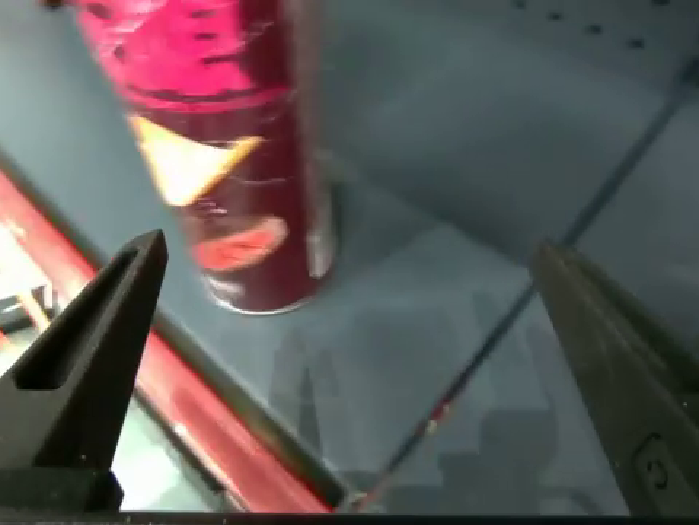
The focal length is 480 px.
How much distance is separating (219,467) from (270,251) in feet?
0.31

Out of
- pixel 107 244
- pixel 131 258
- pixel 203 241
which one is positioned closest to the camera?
pixel 131 258

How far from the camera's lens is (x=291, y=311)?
0.21 meters

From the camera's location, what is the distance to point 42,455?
0.06m

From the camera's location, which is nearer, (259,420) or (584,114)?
(259,420)

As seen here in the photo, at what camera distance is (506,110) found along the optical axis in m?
0.27

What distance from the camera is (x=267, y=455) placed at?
186 millimetres

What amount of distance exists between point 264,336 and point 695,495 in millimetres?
157

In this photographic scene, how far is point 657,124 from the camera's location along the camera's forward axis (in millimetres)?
253

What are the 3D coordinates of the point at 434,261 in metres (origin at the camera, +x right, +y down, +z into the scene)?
(0.038, 0.000, 0.217)

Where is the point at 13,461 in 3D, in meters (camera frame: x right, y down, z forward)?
(-0.045, 0.027, 0.061)

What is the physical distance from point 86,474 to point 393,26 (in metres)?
0.32

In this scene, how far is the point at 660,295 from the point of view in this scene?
0.661 feet

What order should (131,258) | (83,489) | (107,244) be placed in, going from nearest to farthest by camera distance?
(83,489) < (131,258) < (107,244)

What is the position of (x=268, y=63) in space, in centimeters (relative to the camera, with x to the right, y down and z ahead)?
(-2.0, -5.0, 12.1)

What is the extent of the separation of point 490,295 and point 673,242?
8.4 cm

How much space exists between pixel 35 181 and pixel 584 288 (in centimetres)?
27.9

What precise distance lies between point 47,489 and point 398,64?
11.25 inches

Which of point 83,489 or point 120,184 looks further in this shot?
point 120,184

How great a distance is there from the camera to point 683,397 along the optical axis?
77 mm

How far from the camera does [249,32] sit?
112mm

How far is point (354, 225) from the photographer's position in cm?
23.3

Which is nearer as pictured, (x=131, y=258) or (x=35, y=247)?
(x=131, y=258)
